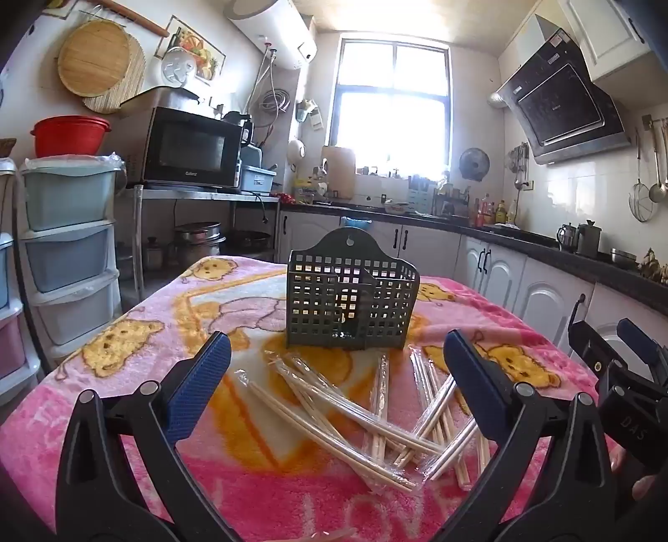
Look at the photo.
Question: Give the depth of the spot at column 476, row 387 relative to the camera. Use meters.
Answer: It's 0.073 m away.

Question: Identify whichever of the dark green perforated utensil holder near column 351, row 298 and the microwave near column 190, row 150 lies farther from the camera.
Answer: The microwave, I'd say.

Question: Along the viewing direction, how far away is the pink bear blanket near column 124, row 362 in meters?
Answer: It's about 0.221 m away.

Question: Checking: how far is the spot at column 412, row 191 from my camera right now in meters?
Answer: That's 2.081 m.

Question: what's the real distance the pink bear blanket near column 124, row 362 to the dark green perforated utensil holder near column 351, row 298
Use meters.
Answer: It's about 0.318 m.

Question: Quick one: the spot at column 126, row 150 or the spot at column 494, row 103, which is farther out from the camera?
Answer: The spot at column 494, row 103 is deeper.

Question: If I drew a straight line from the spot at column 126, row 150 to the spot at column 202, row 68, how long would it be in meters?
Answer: Best guess: 0.885 m.

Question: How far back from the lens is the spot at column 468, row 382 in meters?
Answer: Roughly 0.079 m from the viewpoint.

